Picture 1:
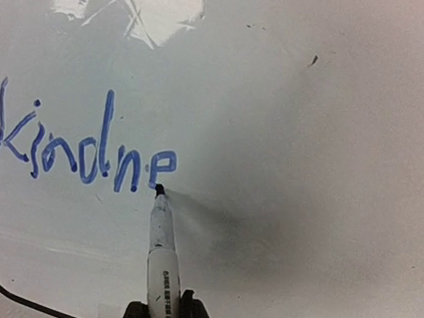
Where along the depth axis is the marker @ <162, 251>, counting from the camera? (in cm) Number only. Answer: 10.3
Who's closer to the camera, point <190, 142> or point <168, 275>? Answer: point <168, 275>
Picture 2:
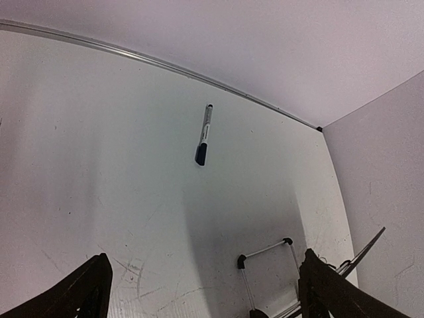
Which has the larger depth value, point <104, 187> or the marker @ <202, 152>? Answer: marker @ <202, 152>
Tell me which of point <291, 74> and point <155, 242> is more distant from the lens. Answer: point <291, 74>
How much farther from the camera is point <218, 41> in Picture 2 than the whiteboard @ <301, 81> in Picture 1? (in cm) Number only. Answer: 32.0
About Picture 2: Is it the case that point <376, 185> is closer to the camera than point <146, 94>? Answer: Nope.
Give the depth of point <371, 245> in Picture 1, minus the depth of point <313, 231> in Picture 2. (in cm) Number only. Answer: -38.4
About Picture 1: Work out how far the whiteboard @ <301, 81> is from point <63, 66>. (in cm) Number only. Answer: 8.4
